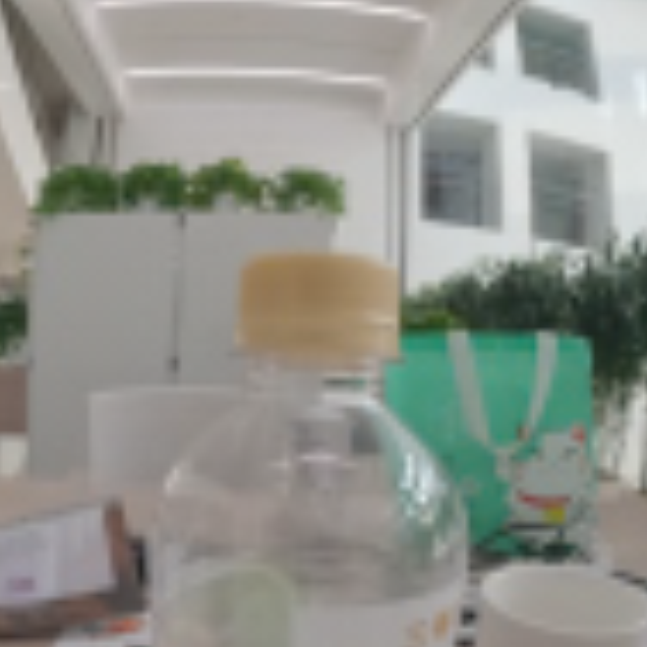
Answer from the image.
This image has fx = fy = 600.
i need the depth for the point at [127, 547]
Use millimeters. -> Close to 489 millimeters.
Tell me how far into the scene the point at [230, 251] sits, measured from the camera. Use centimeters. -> Maybe 311.3 centimeters.
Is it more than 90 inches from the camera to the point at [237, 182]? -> yes
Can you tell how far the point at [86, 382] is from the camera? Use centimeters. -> Approximately 292.6 centimeters.
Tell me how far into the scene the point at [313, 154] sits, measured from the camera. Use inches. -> Depth: 378.5 inches.
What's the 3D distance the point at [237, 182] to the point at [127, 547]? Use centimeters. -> roughly 296.8 centimeters
